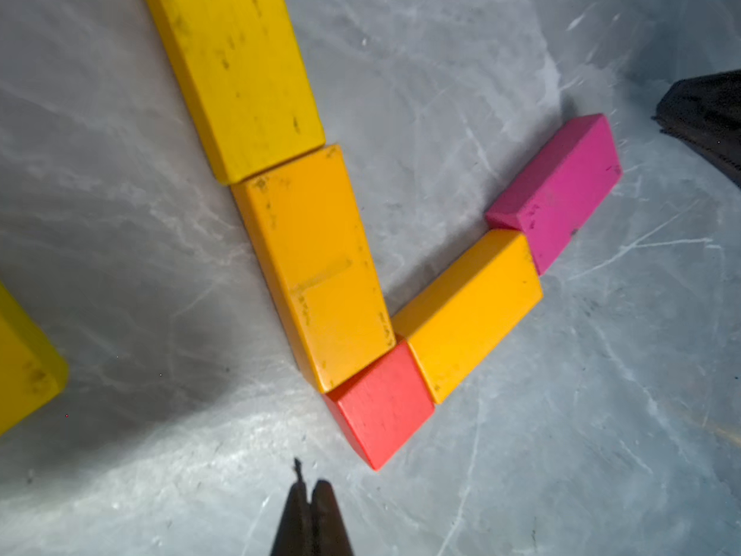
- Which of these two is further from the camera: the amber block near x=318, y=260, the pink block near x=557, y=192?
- The pink block
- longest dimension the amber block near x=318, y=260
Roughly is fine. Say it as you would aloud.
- Sixty-one millimetres
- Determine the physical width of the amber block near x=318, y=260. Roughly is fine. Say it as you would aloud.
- Thirty-one millimetres
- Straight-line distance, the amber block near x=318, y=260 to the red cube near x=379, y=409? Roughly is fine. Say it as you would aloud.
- Fifty-one millimetres
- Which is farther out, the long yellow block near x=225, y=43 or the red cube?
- The red cube
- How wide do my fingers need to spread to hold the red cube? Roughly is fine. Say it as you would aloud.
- Thirty-one millimetres
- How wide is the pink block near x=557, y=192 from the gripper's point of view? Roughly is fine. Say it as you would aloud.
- Thirty-four millimetres
